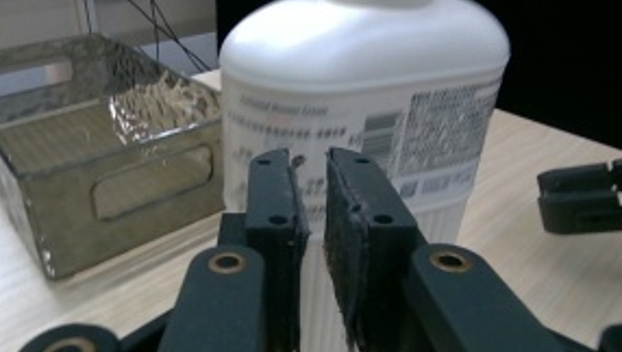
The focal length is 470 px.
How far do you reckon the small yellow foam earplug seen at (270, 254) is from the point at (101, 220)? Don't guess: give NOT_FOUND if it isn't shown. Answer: NOT_FOUND
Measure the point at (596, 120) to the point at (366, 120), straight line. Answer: 112.0 cm.
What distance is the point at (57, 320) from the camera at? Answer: 26.1 cm.
